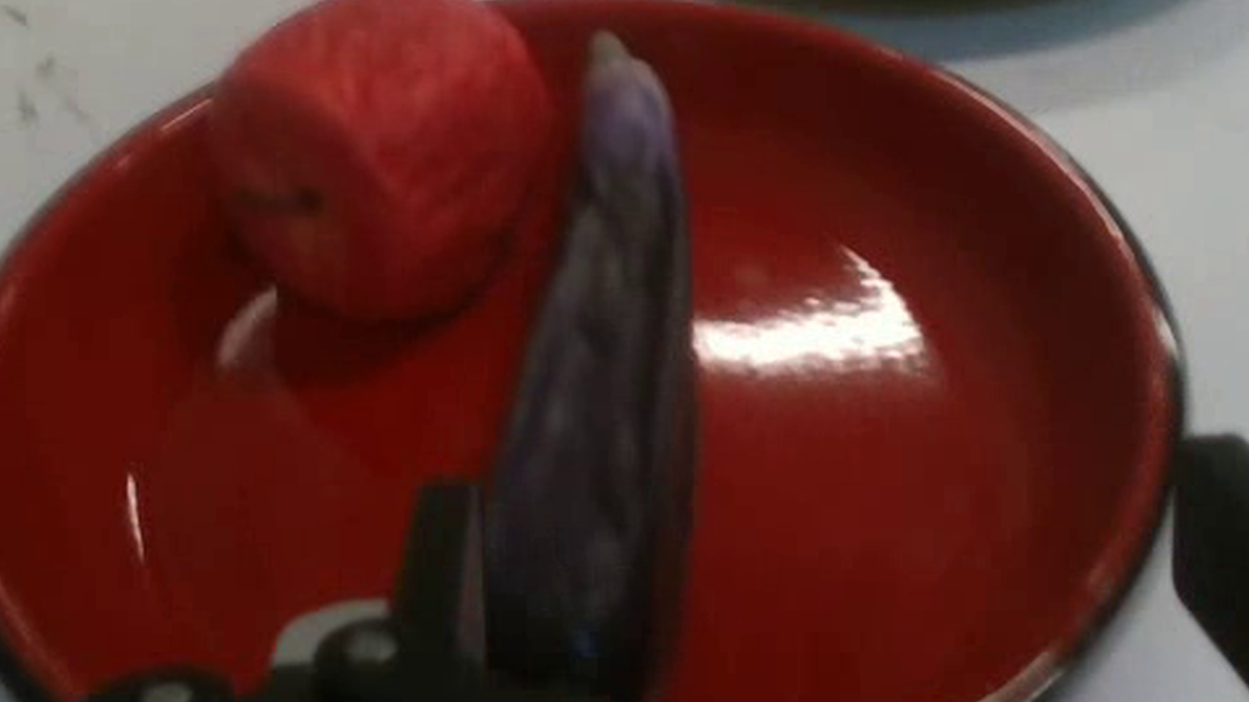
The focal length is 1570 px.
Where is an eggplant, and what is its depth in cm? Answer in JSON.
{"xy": [598, 390], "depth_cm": 29.4}
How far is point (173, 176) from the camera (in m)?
0.372
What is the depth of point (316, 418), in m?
0.343
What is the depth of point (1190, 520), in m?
0.166
